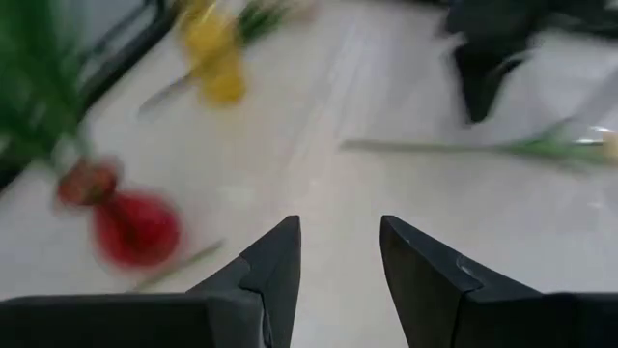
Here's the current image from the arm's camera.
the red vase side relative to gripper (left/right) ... Left
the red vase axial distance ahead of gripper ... 127 millimeters
